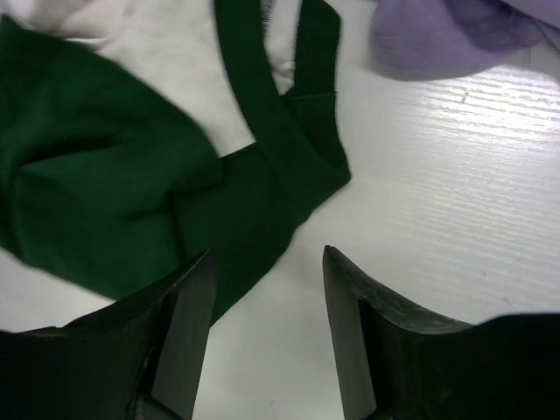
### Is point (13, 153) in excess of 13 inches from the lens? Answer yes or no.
no

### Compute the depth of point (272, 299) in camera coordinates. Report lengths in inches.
8.1

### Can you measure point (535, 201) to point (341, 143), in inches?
3.8

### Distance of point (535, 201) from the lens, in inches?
6.3

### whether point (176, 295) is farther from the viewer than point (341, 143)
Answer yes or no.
no

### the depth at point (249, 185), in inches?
7.9

